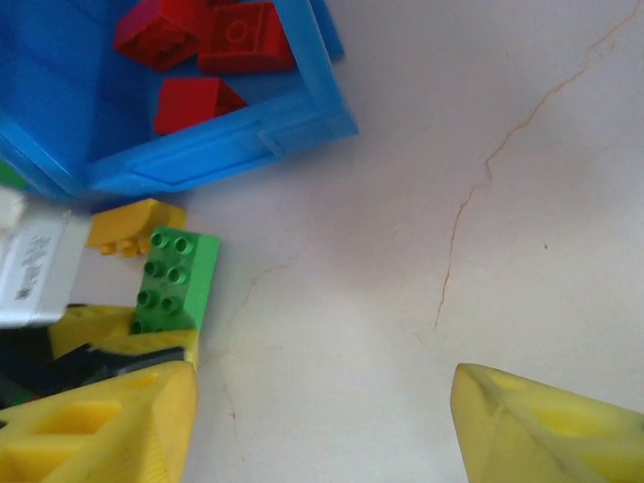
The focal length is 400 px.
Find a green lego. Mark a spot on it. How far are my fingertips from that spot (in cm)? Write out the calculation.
Where the fingertips would meet: pixel (325, 382), depth ≈ 9.4 cm
Green lego: pixel (173, 296), depth ≈ 21.2 cm
Forward = object depth - fingertip depth = 21.2 - 9.4 = 11.8 cm
Right of the fingertips ≈ -8.0 cm
Down from the fingertips ≈ -0.4 cm
Distance = √(forward² + right² + down²) = √(11.8² + (-8.0)² + (-0.4)²) = 14.3 cm
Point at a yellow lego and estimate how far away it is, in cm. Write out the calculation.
Location: (122, 230)
Edges: (128, 205), (142, 252)
Span in pixels = √((142 - 128)² + (252 - 205)²) = 49 px
Actual span ≈ 2.9 cm
Depth = focal length × actual span / span in pixels = 400 × 2.9 / 49 = 23.7 cm
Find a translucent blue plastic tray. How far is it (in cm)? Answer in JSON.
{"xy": [78, 103], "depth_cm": 21.2}
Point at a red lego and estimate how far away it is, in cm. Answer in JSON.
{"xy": [245, 39], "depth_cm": 22.3}
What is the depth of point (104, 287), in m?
0.26
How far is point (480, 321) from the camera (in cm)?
19.0
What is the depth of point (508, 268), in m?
0.19
